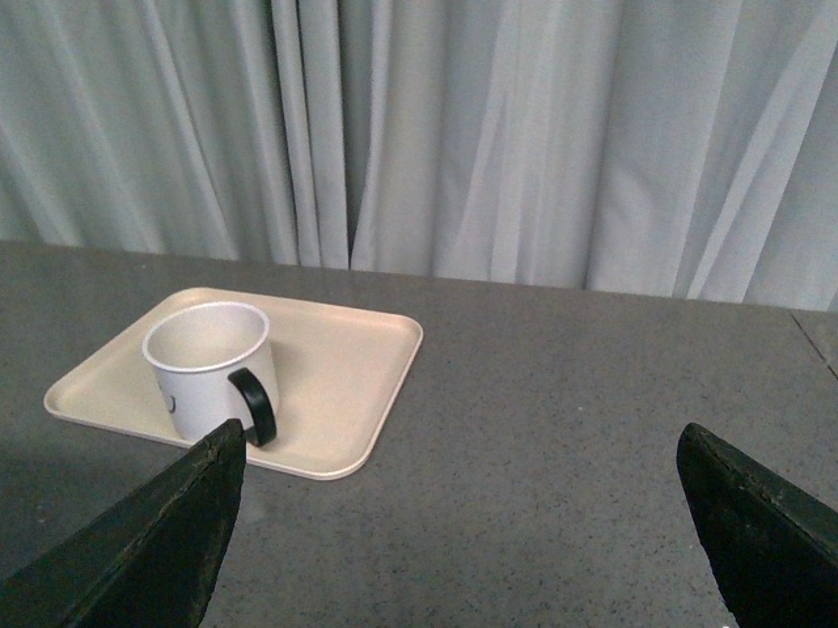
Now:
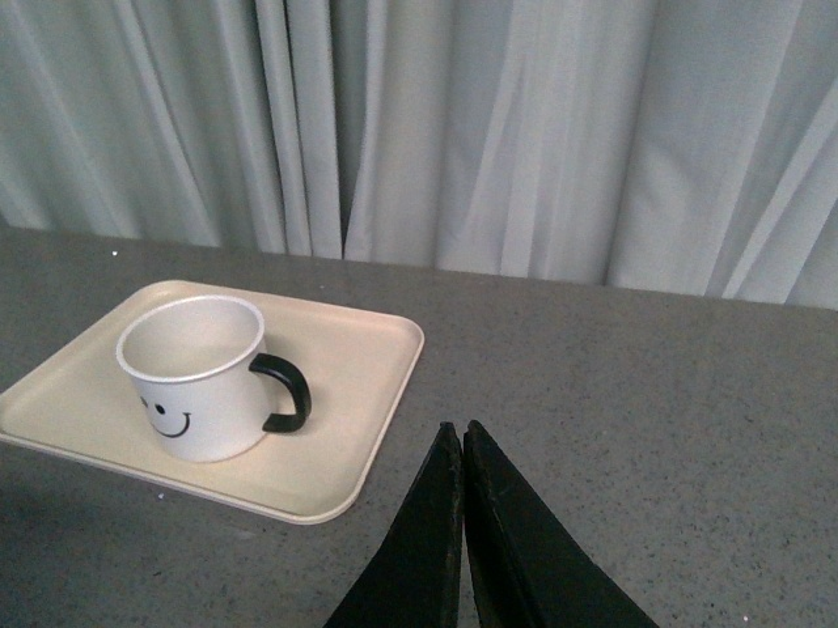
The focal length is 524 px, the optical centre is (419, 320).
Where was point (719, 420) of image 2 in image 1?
[678, 398]
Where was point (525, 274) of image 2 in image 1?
[513, 279]
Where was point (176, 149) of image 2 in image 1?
[201, 172]
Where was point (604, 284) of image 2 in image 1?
[583, 288]
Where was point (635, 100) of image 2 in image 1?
[603, 127]
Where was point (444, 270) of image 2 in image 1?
[440, 277]
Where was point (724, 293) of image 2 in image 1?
[688, 294]
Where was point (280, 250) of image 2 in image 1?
[293, 262]
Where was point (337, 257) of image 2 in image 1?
[344, 267]
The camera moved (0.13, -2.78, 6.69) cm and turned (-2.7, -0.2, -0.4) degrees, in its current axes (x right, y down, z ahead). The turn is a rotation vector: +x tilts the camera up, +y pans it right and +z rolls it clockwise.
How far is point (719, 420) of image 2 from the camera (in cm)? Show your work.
In image 1: (678, 398)
Lens distortion: small
Corrected for the turn = (678, 398) rotated by (2.7, 0.2, 0.4) degrees = (678, 375)
Disparity in y = 375 - 420 = -45 px
Pixels from centre = 375 - 320 = 55 px
Depth = (focal length × move down - pixels from centre × move ahead) / disparity = (524 × (-2.78) - 55 × 6.69) / (-45) = (-1456.72 - 367.95) / (-45) = -1824.67 / (-45) = 40.5 cm
